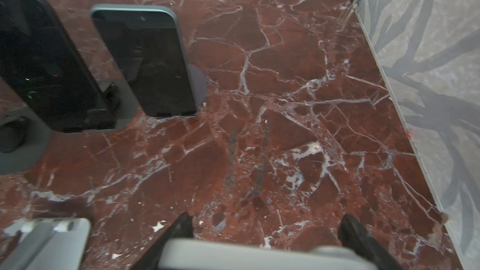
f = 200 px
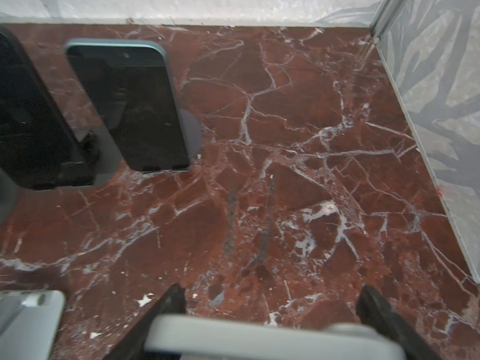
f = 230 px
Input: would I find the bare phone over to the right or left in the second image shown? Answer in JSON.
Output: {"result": "left"}
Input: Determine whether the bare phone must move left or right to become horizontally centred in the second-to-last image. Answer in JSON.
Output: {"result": "right"}
